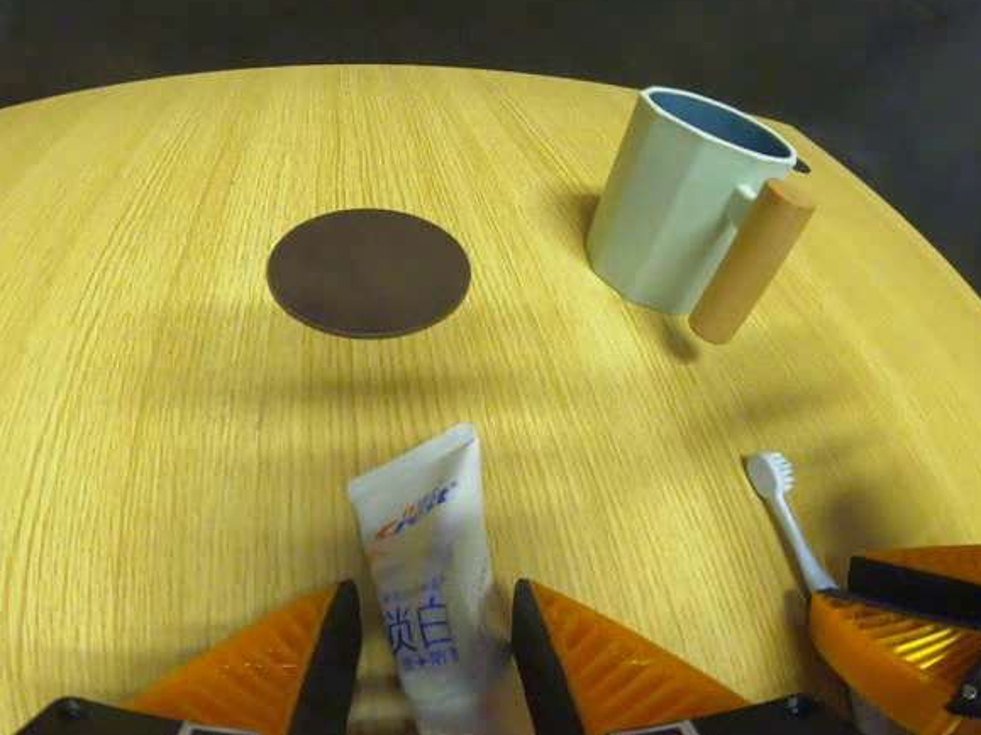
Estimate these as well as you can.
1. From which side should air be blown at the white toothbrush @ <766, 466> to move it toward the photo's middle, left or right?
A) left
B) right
B
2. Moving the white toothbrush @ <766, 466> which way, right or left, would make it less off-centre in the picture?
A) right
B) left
B
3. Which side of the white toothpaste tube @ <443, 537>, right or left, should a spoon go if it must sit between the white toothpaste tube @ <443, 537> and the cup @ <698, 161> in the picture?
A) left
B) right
B
